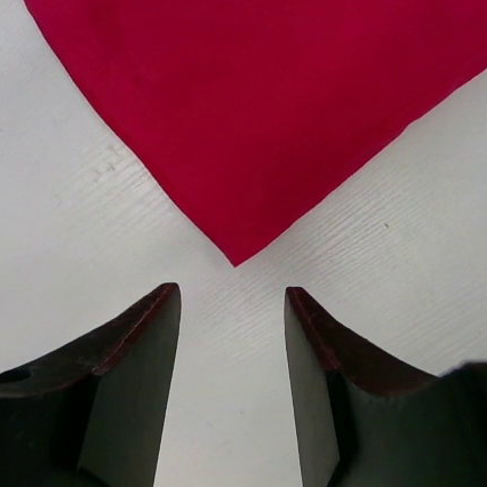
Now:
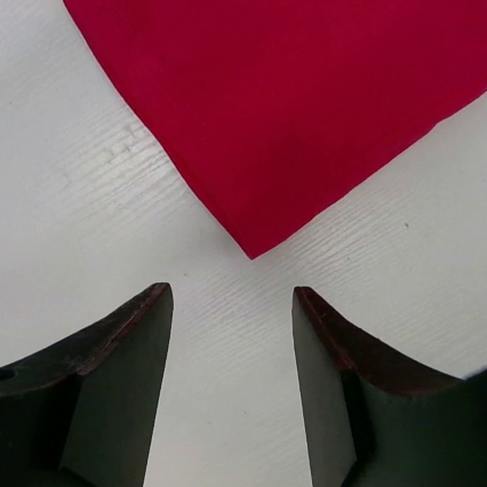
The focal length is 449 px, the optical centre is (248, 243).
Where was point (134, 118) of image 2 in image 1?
[116, 138]
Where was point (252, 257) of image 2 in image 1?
[235, 265]
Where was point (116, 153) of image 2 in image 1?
[101, 172]
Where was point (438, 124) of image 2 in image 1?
[411, 124]
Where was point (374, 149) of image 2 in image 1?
[348, 153]
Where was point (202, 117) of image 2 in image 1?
[180, 133]
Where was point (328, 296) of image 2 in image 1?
[314, 298]
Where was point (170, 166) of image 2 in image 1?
[153, 182]
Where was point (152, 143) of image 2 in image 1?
[135, 161]
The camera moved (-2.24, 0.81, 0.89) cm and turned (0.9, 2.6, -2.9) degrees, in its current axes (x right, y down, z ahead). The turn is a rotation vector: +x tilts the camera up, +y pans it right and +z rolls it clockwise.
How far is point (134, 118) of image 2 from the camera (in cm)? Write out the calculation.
Same point in image 1: (116, 138)
Lens distortion: small
With the camera's turn undone = (116, 138) rotated by (-0.9, -2.6, 2.9) degrees = (99, 137)
Parallax in x = 99 - 134 = -35 px
Pixels from centre = 99 - 248 = -149 px
Depth = (focal length × move right - pixels from centre × move ahead) / parallax = (449 × (-2.24) - (-149) × 0.89) / (-35) = (-1005.76 - (-132.61)) / (-35) = -873.15 / (-35) = 24.9 cm
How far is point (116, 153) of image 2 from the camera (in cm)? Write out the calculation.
Same point in image 1: (101, 172)
Lens distortion: small
With the camera's turn undone = (101, 172) rotated by (-0.9, -2.6, 2.9) degrees = (82, 170)
Parallax in x = 82 - 116 = -34 px
Pixels from centre = 82 - 248 = -166 px
Depth = (focal length × move right - pixels from centre × move ahead) / parallax = (449 × (-2.24) - (-166) × 0.89) / (-34) = (-1005.76 - (-147.74)) / (-34) = -858.02 / (-34) = 25.2 cm
